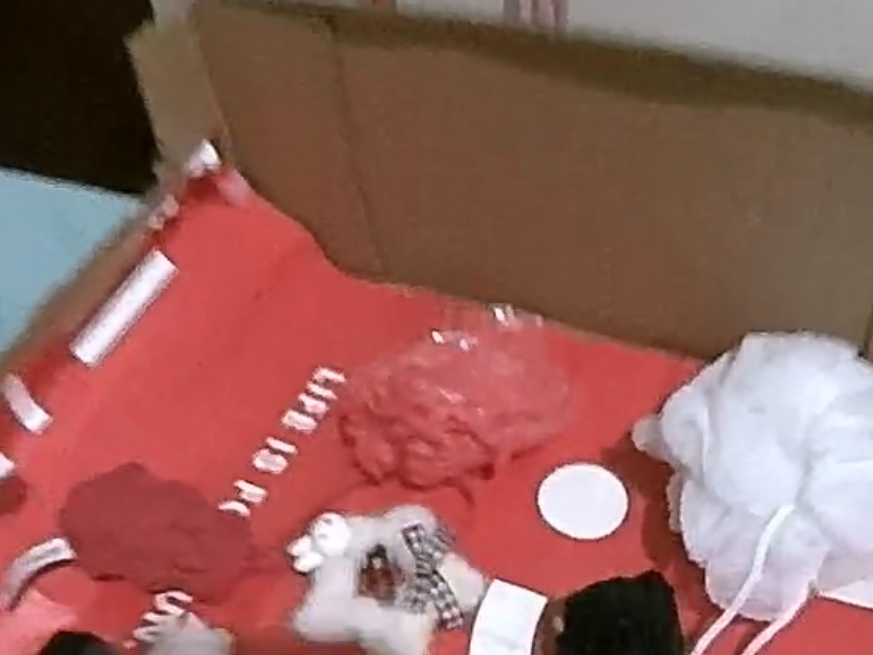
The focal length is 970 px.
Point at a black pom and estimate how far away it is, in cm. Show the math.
Pixel: (618, 627)
Opposite edges: (553, 647), (681, 625)
Apparent span = sqrt((681 - 553)^2 + (647 - 625)^2) = 130 px
Real span: about 3.9 cm
Depth = focal length * real span / apparent span = 970 * 3.9 / 130 = 29.1 cm
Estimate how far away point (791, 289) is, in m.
0.338
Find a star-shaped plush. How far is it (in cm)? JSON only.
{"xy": [381, 587], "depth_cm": 30.9}
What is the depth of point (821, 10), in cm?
107.2
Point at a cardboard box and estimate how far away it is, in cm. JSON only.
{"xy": [649, 153], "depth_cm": 32.3}
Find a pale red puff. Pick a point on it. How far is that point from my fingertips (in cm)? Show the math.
Where the fingertips would meet: at (532, 631), depth: about 12.9 cm
Pale red puff: at (460, 406), depth: about 31.4 cm
Forward = object depth - fingertip depth = 31.4 - 12.9 = 18.5 cm
Right of the fingertips: about -2.2 cm
Down from the fingertips: about -2.3 cm
Straight-line distance = sqrt(forward^2 + right^2 + down^2) = sqrt(18.5^2 + (-2.2)^2 + (-2.3)^2) = 18.8 cm
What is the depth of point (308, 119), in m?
0.377
